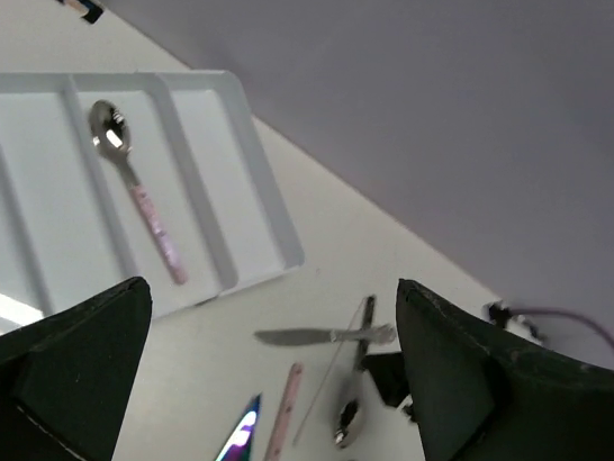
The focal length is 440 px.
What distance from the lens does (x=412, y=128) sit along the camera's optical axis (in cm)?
59.4

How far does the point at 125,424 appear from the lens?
39.6cm

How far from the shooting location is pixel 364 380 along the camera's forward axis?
597 millimetres

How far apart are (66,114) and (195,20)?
0.624ft

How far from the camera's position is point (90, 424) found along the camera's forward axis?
0.336ft

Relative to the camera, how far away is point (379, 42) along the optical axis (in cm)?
50.3

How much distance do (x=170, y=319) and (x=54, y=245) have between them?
5.28 inches

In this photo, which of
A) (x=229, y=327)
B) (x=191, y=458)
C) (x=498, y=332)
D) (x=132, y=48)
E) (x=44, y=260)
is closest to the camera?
(x=498, y=332)

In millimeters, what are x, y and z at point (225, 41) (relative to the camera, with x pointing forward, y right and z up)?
(540, -100, 233)

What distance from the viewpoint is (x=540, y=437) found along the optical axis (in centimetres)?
6.4

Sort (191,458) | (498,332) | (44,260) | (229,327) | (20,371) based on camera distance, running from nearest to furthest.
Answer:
(20,371), (498,332), (44,260), (191,458), (229,327)

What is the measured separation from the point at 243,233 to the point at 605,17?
435mm

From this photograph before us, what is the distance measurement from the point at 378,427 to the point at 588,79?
0.486 meters

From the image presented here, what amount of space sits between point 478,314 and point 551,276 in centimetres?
14.2

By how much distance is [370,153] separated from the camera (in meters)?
0.646

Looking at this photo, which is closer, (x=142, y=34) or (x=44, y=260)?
(x=44, y=260)

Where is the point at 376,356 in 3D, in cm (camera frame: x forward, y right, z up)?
(52.2, 8.1, -14.9)

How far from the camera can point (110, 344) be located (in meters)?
0.114

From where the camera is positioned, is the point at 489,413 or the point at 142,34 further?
the point at 142,34

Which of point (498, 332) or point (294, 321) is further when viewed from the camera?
point (294, 321)

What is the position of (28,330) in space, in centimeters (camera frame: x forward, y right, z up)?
(9.4, -6.2, -2.2)

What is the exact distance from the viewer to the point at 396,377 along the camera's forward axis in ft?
1.590

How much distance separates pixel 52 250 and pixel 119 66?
9.57 inches
